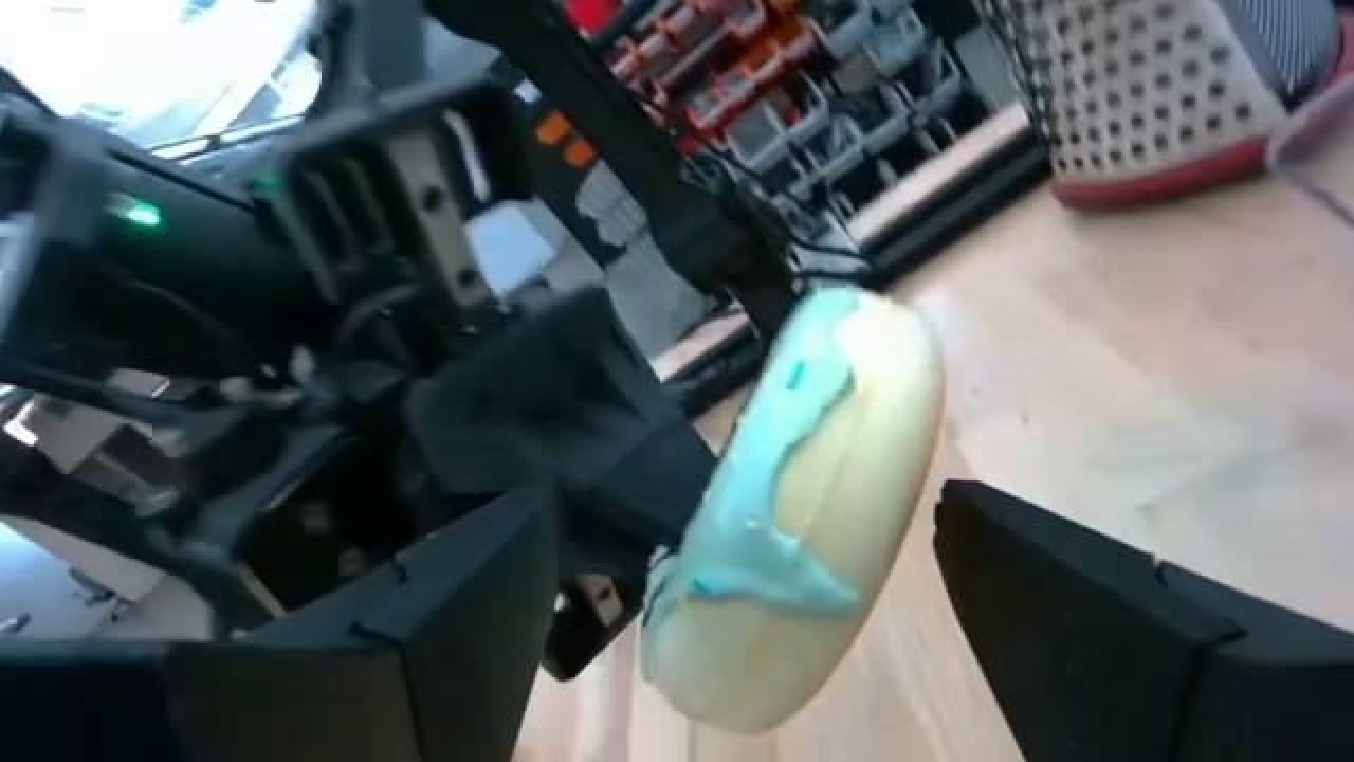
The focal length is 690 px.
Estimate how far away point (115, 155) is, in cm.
18.0
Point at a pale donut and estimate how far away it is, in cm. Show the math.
Location: (764, 591)
Opposite edges: (717, 469), (892, 563)
Apparent span = sqrt((892 - 717)^2 + (563 - 469)^2) = 199 px
Real span ≈ 3.0 cm
Depth = focal length * real span / apparent span = 690 * 3.0 / 199 = 10.4 cm
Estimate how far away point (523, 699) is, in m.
0.089
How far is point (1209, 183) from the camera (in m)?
0.387
